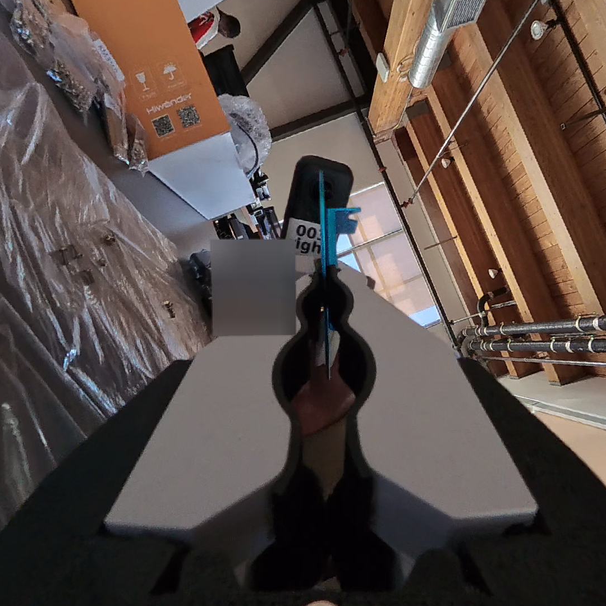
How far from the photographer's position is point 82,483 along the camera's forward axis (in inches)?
2.80

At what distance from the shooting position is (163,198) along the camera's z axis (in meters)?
0.462

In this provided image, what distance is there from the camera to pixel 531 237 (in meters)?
4.828

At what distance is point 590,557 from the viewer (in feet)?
0.187

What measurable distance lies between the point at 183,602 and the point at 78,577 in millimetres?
17

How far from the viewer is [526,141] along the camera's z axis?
12.336ft

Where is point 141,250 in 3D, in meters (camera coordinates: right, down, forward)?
(-0.107, -0.035, 0.315)

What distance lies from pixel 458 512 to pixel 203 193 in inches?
22.21

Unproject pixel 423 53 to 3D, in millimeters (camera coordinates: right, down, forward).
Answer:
(1153, -2331, 4234)

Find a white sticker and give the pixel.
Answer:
[305, 238]

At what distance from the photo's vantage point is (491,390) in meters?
0.085

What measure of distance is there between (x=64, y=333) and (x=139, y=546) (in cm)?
13.3

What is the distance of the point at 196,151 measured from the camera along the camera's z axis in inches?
17.38

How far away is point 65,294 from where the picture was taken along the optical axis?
18.8 cm
